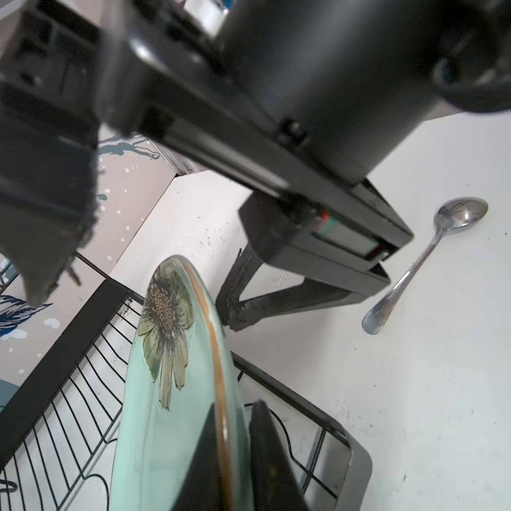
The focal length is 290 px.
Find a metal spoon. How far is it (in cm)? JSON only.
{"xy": [423, 261], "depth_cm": 27.2}
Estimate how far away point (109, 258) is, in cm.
65.7
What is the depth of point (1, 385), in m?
0.516
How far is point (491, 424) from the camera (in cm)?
18.6
